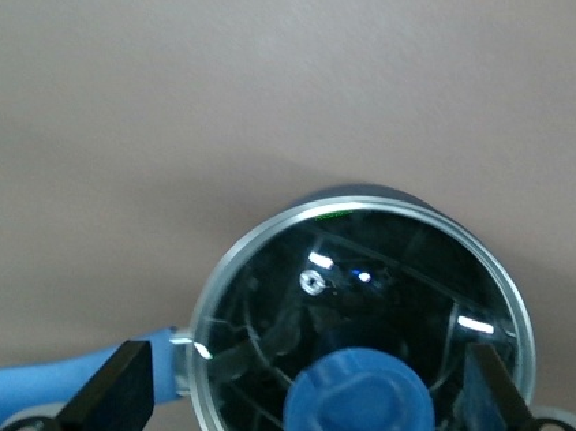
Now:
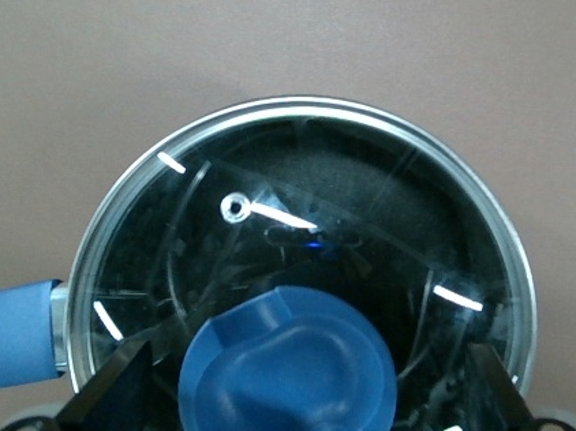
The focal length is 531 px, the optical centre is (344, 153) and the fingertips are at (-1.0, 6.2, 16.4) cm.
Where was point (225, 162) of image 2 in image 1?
[298, 235]
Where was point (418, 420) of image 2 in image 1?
[448, 427]
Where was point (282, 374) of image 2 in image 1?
[354, 406]
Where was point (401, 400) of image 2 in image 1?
[435, 414]
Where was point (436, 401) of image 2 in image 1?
[459, 409]
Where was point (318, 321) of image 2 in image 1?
[379, 370]
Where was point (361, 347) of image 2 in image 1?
[408, 386]
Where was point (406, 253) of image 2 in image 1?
[434, 287]
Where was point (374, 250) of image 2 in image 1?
[409, 286]
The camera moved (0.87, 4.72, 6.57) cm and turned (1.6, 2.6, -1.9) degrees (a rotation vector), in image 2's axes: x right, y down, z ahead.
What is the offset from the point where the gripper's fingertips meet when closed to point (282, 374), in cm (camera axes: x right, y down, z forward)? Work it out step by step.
In image 1: (354, 406)
Lens distortion: small
Corrected for the turn = (354, 406) rotated by (-1.6, -2.6, 1.9) degrees = (321, 424)
Disparity in y = 424 - 374 = 50 px
Pixels from centre = 424 - 153 = 271 px
Depth = (focal length × move down - pixels from centre × move ahead) / disparity = (531 × 4.72 - 271 × 6.57) / 50 = (2506.32 - 1780.47) / 50 = 725.85 / 50 = 14.5 cm
Right of the camera = (x - centre x) × depth / focal length = (282 - 344) × 14.5 / 531 = -1.7 cm
Down from the camera = (y - centre y) × depth / focal length = (374 - 153) × 14.5 / 531 = 6.0 cm
From the fingertips = (right, down, depth) - fingertips = (-1.7, 6.0, 14.5) - (-1.0, 6.2, 16.4) = (-0.7, -0.2, -1.9) cm
Between the fingers? yes
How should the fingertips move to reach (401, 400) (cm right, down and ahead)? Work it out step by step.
In image 1: (435, 414)
Lens distortion: small
Corrected for the turn = (435, 414) rotated by (-1.6, -2.6, 1.9) degrees = (403, 433)
Disparity in y = 433 - 400 = 33 px
Pixels from centre = 433 - 153 = 280 px
Depth = (focal length × move down - pixels from centre × move ahead) / disparity = (531 × 4.72 - 280 × 6.57) / 33 = (2506.32 - 1839.6) / 33 = 666.72 / 33 = 20.2 cm
Right of the camera = (x - centre x) × depth / focal length = (401 - 344) × 20.2 / 531 = 2.2 cm
Down from the camera = (y - centre y) × depth / focal length = (400 - 153) × 20.2 / 531 = 9.4 cm
From the fingertips = (right, down, depth) - fingertips = (2.2, 9.4, 20.2) - (-1.0, 6.2, 16.4) = (3.2, 3.2, 3.8) cm
Between the fingers? no
